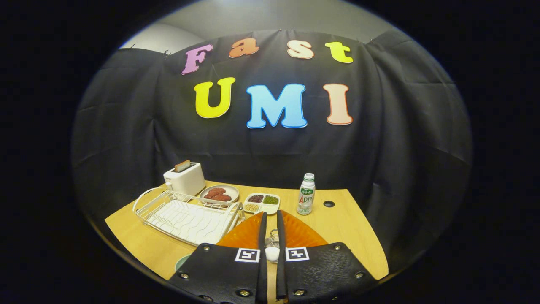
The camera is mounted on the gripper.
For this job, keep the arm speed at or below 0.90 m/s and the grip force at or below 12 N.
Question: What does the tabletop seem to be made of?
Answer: It seems to be made of light-coloured wood.

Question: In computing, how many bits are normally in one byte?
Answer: Eight bits

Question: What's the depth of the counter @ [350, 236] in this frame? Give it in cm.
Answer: 34.9 centimetres

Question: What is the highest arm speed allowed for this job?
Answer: The highest arm speed allowed is 0.90 m/s.

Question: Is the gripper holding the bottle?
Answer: No, the bottle is standing by itself, away from the gripper's fingers.

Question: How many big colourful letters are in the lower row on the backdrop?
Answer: Three letters

